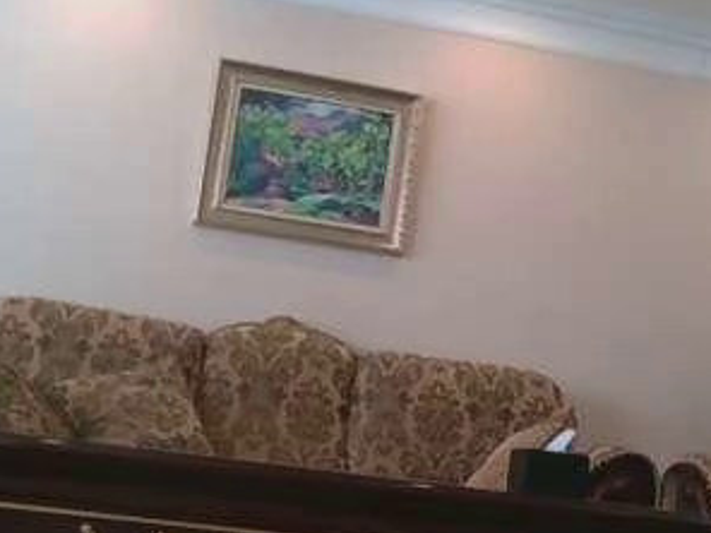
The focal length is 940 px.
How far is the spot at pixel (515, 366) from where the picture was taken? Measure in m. Roughly 3.733 m.
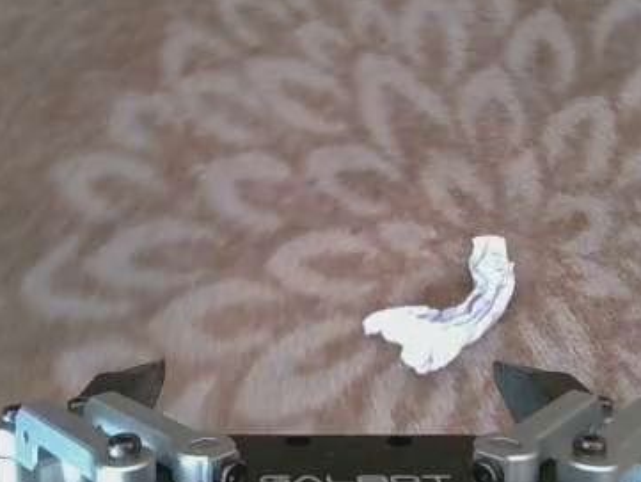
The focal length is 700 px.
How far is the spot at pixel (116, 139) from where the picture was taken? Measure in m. Roughly 0.360 m.
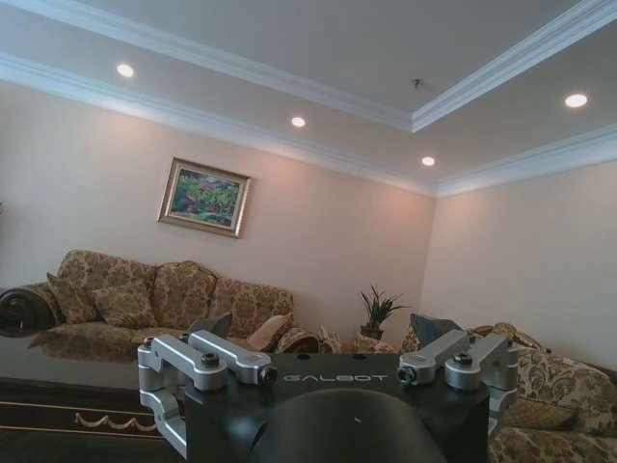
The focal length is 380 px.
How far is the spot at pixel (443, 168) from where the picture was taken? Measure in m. Roughly 4.148 m.
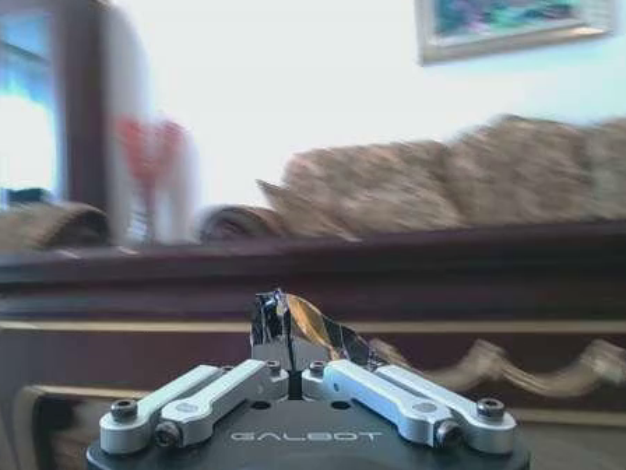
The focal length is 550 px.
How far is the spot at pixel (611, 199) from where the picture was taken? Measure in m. Roughly 2.193 m.
